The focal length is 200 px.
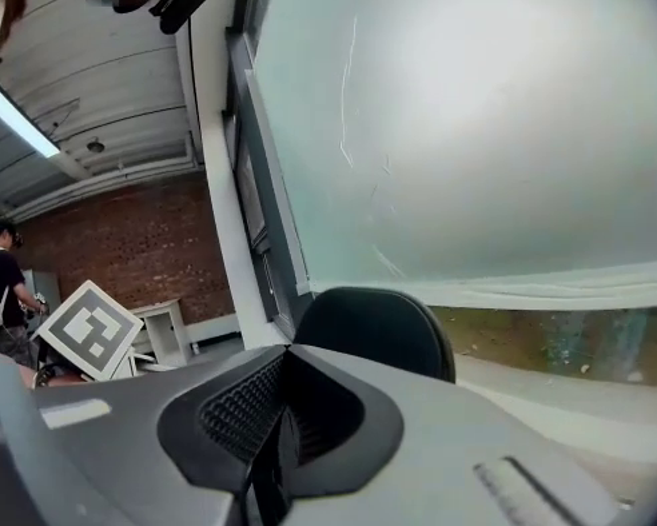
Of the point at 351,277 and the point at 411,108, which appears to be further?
the point at 351,277

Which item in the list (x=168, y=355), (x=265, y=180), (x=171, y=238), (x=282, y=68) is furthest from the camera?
(x=171, y=238)

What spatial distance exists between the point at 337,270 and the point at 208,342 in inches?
101.38

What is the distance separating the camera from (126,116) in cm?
113.9

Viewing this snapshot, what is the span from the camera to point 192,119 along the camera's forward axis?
1557 mm

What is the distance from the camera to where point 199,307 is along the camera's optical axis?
2346mm

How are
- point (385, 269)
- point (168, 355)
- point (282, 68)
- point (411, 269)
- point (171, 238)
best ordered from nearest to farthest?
point (411, 269) < point (385, 269) < point (282, 68) < point (168, 355) < point (171, 238)

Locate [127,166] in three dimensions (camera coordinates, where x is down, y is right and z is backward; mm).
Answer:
(-1349, -2776, -1773)

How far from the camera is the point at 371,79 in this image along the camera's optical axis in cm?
30.6

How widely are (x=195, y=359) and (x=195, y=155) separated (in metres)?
2.631

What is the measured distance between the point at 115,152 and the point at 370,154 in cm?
324.2

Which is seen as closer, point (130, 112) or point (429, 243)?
point (429, 243)

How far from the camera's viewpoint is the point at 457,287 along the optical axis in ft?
1.034

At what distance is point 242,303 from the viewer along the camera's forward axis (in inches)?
63.38

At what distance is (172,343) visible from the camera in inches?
78.54

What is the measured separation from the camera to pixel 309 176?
2.113ft

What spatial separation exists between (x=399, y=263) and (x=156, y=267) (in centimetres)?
292.3

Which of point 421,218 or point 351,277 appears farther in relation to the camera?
point 351,277

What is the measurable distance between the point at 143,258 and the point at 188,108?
6.521 feet

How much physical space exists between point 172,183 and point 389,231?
3.082 m

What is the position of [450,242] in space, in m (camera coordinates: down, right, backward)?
(-0.030, 0.195, -0.306)

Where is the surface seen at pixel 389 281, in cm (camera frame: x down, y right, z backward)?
(4.1, 13.6, -45.5)

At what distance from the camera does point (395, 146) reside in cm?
33.2
